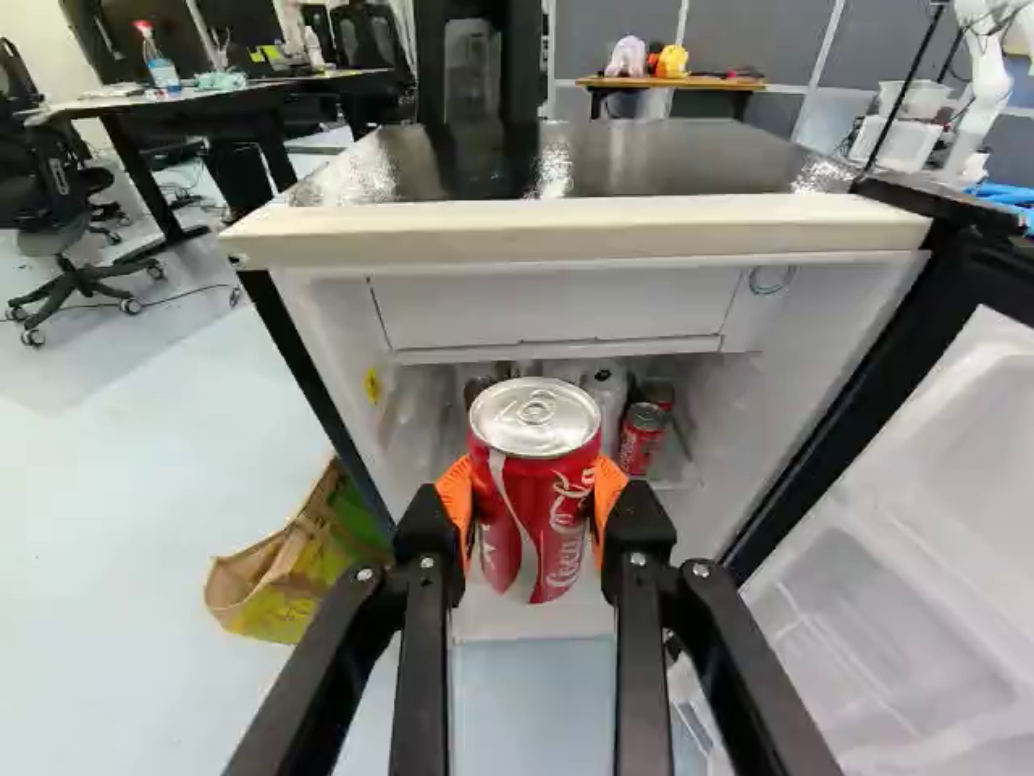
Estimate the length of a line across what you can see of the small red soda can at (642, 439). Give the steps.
Actual size ≈ 5.1 cm
Edge pixels: (621, 434), (659, 443)
Size in pixels = sqrt((659 - 621)^2 + (443 - 434)^2) = 39 px
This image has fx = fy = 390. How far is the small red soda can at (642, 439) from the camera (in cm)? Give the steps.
Depth = focal length * actual size / size in pixels = 390 * 5.1 / 39 = 51.0 cm
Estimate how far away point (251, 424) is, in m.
1.227
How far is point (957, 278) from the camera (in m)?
0.226
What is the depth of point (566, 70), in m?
2.570
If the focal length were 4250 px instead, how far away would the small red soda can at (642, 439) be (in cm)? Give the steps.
Depth = focal length * actual size / size in pixels = 4250 * 5.1 / 39 = 555.8 cm
